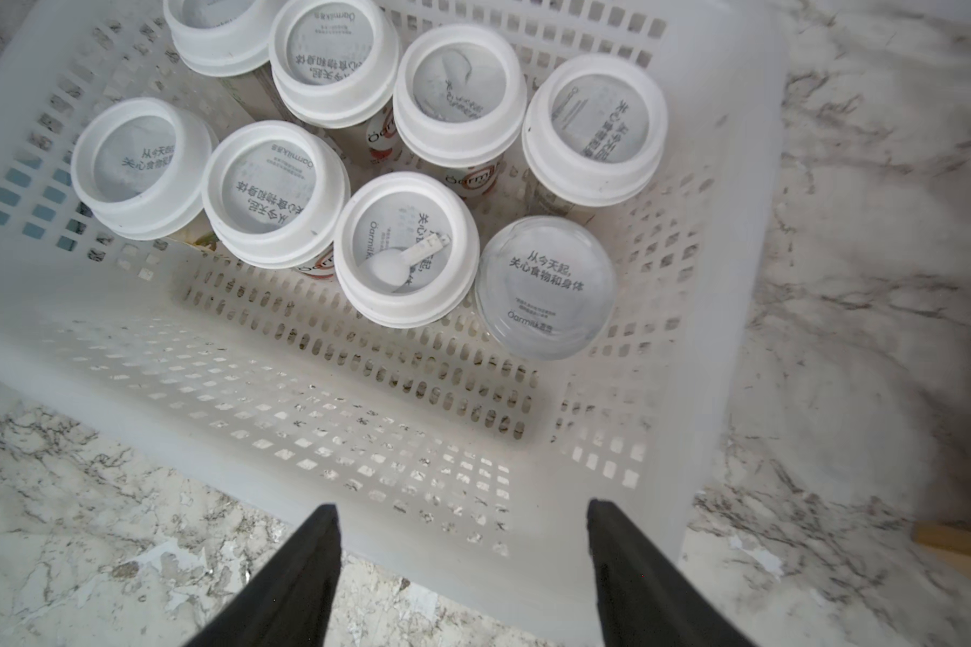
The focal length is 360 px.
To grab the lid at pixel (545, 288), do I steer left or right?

Right

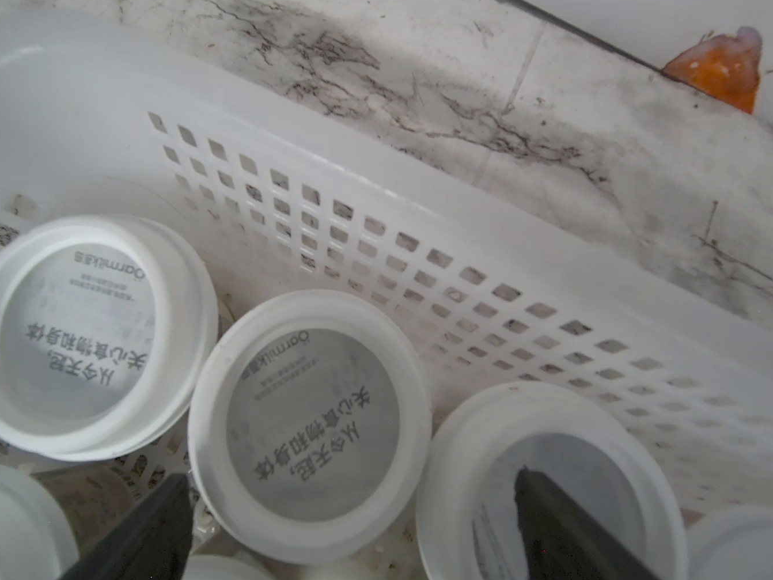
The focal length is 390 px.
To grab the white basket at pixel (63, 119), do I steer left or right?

Left

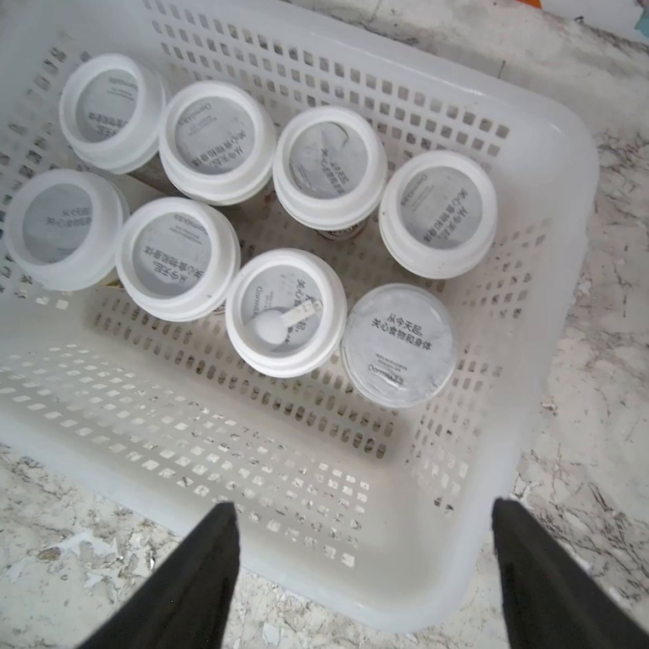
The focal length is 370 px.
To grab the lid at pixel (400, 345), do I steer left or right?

Right

